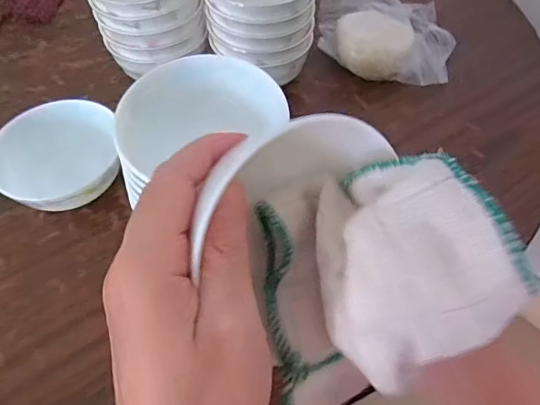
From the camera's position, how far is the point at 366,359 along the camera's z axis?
6.73 inches

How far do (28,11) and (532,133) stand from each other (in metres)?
0.62

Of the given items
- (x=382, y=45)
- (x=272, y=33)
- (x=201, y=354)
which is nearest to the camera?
(x=201, y=354)

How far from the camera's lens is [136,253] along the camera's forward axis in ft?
0.58

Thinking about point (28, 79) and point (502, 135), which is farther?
point (28, 79)

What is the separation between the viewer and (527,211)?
0.44 meters

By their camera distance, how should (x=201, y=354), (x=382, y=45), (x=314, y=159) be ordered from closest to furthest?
(x=201, y=354), (x=314, y=159), (x=382, y=45)

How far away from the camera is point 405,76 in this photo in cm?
51.1

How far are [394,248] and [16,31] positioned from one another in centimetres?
60.4

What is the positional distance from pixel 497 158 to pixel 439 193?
35.3cm

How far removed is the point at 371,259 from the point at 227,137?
0.09 m

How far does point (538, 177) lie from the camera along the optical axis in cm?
46.0

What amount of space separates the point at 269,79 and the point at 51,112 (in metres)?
0.23

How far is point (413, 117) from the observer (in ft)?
1.62

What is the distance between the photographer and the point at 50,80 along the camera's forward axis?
21.27 inches

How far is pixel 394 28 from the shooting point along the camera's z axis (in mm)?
502

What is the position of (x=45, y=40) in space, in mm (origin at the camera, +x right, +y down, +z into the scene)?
(-271, -196, 579)

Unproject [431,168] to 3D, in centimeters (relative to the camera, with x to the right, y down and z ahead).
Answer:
(5.8, -1.2, 17.2)

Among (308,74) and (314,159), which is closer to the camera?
(314,159)

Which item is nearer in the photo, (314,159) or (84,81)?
(314,159)

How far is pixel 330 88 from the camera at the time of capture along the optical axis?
1.685 feet

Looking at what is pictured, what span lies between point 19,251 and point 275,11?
1.007ft

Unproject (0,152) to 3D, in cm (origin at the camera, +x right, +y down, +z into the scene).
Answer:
(-22.8, -4.3, 41.4)
